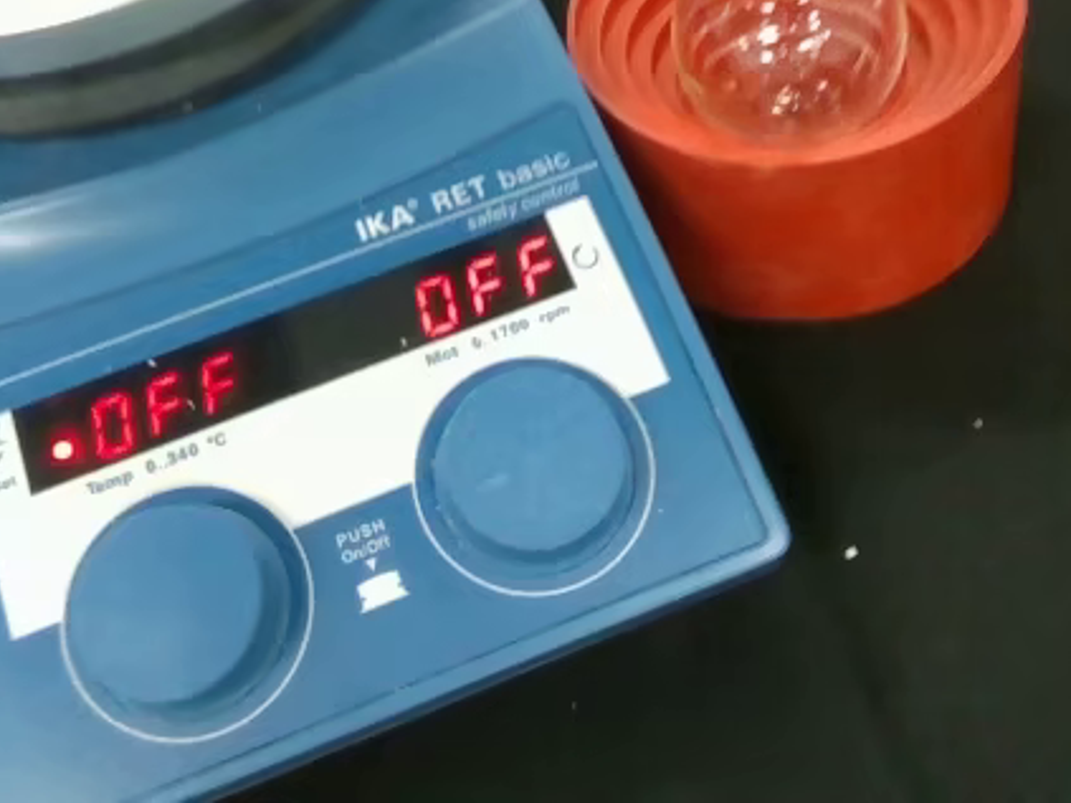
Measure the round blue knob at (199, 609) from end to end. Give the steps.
Actual size: about 3.6 cm
Edges: (67, 609), (289, 609)
Size in the image = 289 - 67 = 222 px
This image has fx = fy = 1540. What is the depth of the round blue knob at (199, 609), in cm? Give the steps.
Depth = focal length * actual size / size in the image = 1540 * 3.6 / 222 = 25.0 cm
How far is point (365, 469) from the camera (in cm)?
26.7
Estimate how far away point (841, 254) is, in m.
0.311
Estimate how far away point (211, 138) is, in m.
0.301
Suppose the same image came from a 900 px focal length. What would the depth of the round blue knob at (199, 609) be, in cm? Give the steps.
Depth = focal length * actual size / size in the image = 900 * 3.6 / 222 = 14.6 cm
